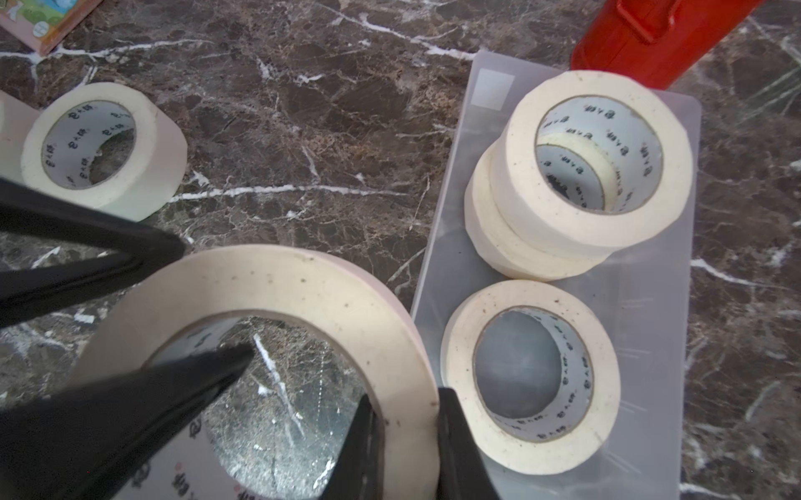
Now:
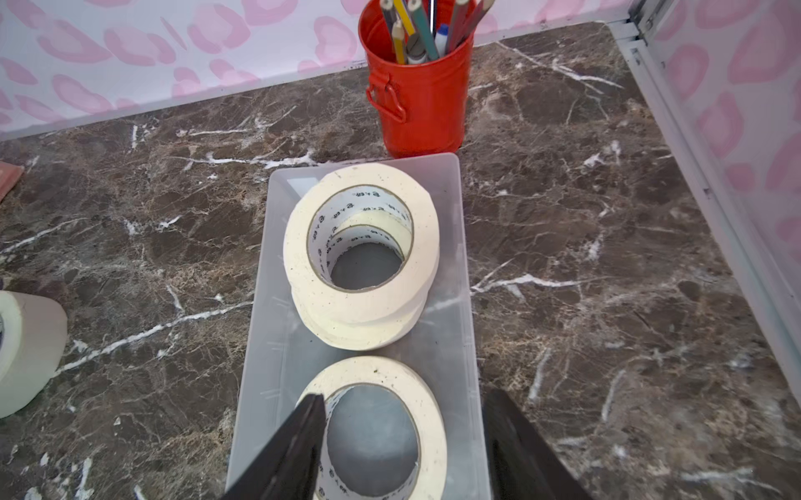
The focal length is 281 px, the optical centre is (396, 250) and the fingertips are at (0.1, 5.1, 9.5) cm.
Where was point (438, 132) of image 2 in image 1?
[662, 71]
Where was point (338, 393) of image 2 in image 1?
[509, 310]
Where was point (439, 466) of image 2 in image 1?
[610, 409]
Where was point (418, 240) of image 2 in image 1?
[667, 179]
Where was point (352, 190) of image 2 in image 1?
[590, 99]
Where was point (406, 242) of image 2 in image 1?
[610, 181]
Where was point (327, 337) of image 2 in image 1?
[507, 251]
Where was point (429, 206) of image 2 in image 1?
[683, 145]
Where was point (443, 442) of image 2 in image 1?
[618, 389]
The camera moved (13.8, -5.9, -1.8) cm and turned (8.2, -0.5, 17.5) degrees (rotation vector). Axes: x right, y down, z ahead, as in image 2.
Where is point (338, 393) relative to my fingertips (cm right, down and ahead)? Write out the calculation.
Match in image 1: (509, 310)
Lens distortion: small
Without the rotation = (509, 310) rotated by (-8.2, 0.5, -17.5) degrees = (535, 314)
Parallax in x = 535 - 338 = 197 px
Pixels from centre = 535 - 396 = 139 px
Depth = (focal length * move right - pixels from centre * move ahead) / parallax = (281 * 13.8 - 139 * (-1.8)) / 197 = (3877.8 - (-250.2)) / 197 = 4128 / 197 = 21.0 cm
Right of the camera: about -4.4 cm
Down from the camera: about 9.9 cm
Offset = (right, down, depth) - fingertips = (-4.4, 9.9, 21.0) - (0.1, 5.1, 9.5) = (-4.5, 4.8, 11.5) cm
Between the fingers? no
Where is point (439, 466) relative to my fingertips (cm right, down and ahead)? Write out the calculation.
Match in image 1: (610, 409)
Lens distortion: small
Without the rotation = (610, 409) rotated by (-8.2, 0.5, -17.5) degrees = (679, 386)
Parallax in x = 679 - 439 = 240 px
Pixels from centre = 679 - 396 = 283 px
Depth = (focal length * move right - pixels from centre * move ahead) / parallax = (281 * 13.8 - 283 * (-1.8)) / 240 = (3877.8 - (-509.4)) / 240 = 4387.2 / 240 = 18.3 cm
Right of the camera: about 2.8 cm
Down from the camera: about 13.1 cm
Offset = (right, down, depth) - fingertips = (2.8, 13.1, 18.3) - (0.1, 5.1, 9.5) = (2.7, 8.0, 8.8) cm
Between the fingers? no
